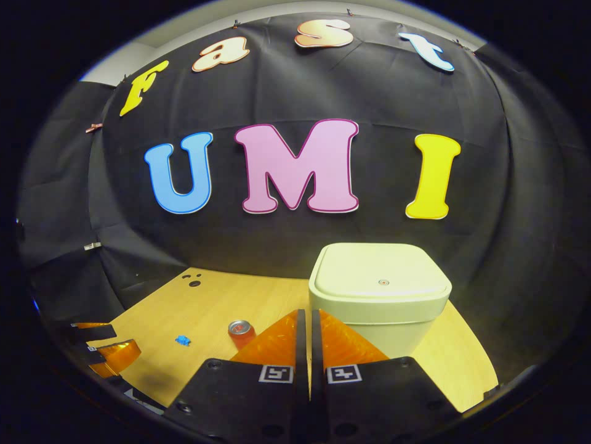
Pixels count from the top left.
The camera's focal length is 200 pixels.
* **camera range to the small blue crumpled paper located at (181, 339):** 40 centimeters.
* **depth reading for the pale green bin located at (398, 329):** 21 centimeters.
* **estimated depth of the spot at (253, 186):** 58 centimeters.
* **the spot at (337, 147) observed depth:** 49 centimeters.
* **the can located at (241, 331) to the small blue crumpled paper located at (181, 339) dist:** 25 centimeters.
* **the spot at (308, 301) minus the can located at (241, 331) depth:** 26 centimeters.
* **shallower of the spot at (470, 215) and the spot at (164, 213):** The spot at (470, 215).
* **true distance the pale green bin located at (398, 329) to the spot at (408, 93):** 64 centimeters.
